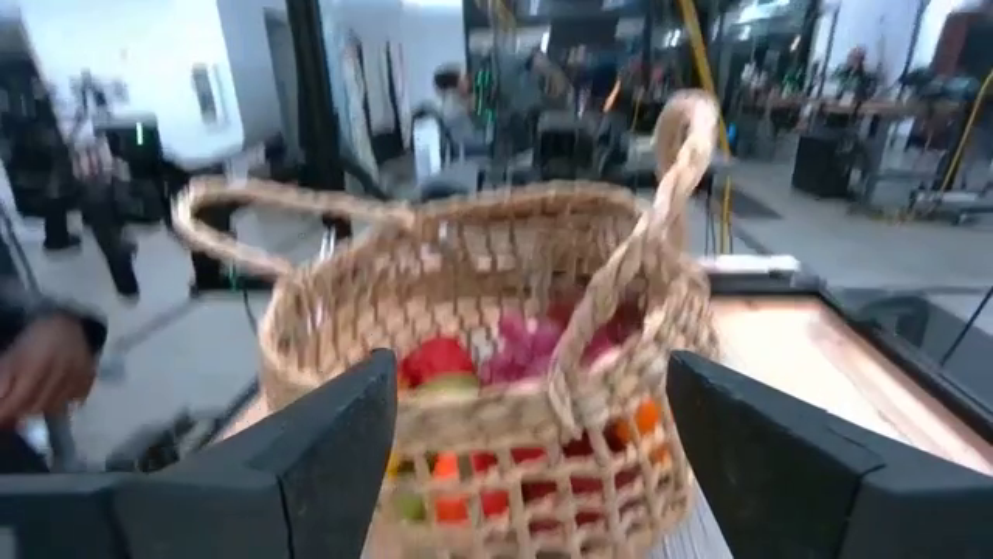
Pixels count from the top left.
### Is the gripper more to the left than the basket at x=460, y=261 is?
no

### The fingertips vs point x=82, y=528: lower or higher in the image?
higher

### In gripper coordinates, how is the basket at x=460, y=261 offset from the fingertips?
4.4 cm to the left / 9.7 cm down / 36.8 cm forward

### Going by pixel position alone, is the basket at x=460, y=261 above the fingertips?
yes

